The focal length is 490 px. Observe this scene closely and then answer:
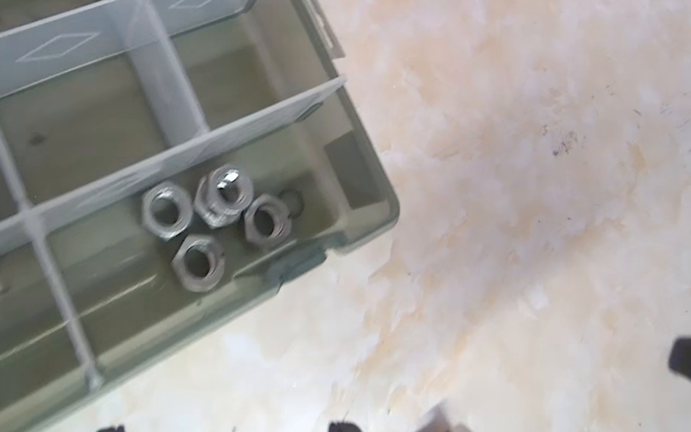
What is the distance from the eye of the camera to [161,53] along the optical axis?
0.613ft

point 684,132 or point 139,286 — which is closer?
point 139,286

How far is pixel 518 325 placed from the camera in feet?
1.07

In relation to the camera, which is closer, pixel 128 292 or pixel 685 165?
pixel 128 292

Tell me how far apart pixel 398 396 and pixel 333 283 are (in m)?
0.06

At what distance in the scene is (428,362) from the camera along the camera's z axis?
29.3 cm

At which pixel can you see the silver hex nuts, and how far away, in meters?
[211,203], 0.218 meters

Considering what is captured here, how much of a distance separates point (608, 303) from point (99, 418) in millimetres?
312

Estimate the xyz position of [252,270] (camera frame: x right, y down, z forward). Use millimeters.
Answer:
(-48, 25, 243)

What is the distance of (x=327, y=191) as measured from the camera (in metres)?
0.27

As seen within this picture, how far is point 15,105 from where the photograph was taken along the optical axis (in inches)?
7.74

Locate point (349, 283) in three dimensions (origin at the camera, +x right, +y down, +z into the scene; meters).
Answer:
(-0.001, 0.033, 0.276)

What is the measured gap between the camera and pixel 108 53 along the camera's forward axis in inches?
8.48

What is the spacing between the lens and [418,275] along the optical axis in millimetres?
298

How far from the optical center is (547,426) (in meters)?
0.33

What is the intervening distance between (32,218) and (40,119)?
77mm

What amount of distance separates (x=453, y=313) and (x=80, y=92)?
231mm

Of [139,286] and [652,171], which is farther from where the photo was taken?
[652,171]
